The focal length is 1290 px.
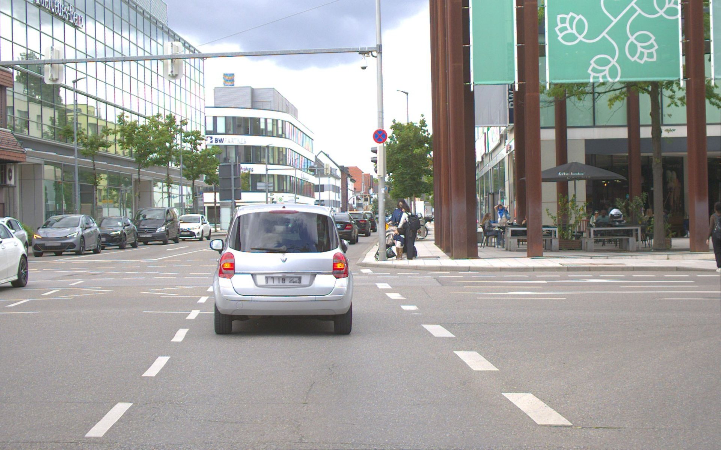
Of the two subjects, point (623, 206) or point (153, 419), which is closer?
point (153, 419)

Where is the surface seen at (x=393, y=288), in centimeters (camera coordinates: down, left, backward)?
(127, -66, -2400)

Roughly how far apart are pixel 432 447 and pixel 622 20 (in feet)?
91.0

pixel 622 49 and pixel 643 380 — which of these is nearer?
pixel 643 380

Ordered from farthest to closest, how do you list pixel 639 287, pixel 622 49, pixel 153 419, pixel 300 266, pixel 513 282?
pixel 622 49 > pixel 513 282 > pixel 639 287 > pixel 300 266 > pixel 153 419

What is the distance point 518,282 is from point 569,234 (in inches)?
629

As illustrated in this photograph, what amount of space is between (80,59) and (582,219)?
76.9 feet

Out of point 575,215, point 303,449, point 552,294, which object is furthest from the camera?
point 575,215

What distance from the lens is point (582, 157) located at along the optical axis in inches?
2019

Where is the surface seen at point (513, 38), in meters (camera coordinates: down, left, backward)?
(-4.83, -4.15, -34.44)

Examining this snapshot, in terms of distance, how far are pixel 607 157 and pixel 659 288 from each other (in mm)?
27631

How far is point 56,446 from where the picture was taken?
8136 millimetres

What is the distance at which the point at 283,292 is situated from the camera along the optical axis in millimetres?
14533

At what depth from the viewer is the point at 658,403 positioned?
1019 centimetres

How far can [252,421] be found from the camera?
29.9 feet

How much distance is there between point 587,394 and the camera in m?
10.6

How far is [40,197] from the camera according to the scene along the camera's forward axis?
7022cm

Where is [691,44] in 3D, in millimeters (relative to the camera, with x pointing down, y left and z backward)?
(-4664, -8883, -34230)

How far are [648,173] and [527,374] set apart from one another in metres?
38.7

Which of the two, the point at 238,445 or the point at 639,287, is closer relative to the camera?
the point at 238,445

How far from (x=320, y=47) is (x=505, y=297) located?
15.2 meters

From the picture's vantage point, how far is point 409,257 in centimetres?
3515

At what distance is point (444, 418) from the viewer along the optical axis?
9.27m
